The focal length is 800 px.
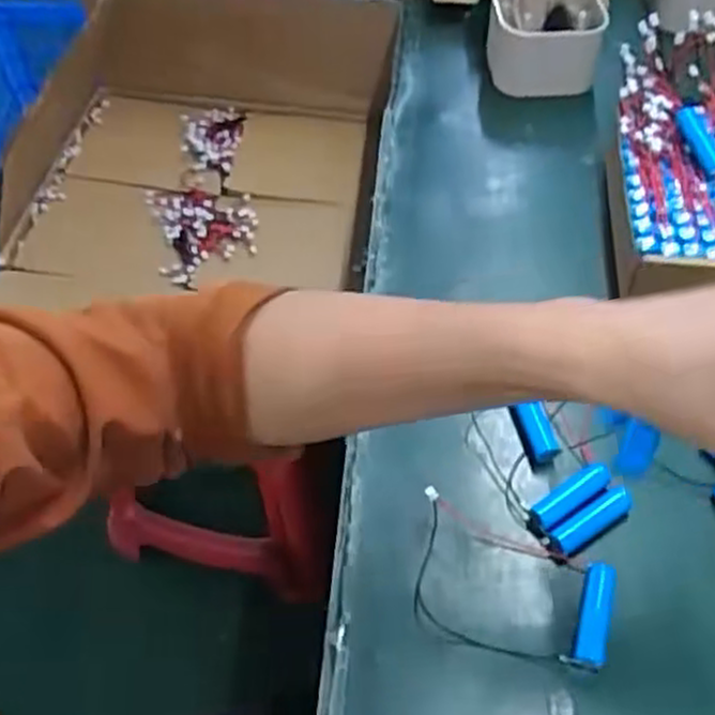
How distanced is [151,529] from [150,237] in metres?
0.457

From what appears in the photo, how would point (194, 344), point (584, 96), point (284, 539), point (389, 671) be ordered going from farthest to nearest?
1. point (284, 539)
2. point (584, 96)
3. point (389, 671)
4. point (194, 344)

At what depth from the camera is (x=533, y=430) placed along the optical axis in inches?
17.68

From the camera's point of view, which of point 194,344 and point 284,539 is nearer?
point 194,344

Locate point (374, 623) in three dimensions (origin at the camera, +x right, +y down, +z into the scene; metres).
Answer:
(0.009, 0.135, 0.411)

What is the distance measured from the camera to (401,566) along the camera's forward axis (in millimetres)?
428

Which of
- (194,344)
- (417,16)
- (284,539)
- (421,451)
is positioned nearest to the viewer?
(194,344)

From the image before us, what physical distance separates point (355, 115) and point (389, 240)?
345 mm

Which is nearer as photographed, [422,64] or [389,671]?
[389,671]

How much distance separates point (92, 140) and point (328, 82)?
0.253m

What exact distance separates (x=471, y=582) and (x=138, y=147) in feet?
2.003

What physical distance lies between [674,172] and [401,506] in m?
0.289

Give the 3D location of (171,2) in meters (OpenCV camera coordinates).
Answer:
(-0.177, -0.338, 0.769)

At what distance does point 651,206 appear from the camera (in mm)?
509

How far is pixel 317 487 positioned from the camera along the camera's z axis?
99.0 cm

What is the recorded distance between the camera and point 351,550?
1.424 feet

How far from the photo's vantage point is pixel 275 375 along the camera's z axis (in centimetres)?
34.0

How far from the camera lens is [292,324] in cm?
34.2

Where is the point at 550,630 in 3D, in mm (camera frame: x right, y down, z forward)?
(97, 137, 402)

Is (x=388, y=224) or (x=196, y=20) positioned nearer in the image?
(x=388, y=224)

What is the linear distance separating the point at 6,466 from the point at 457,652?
0.772 ft

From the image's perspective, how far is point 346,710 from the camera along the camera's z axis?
387 mm

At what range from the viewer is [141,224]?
0.788 metres
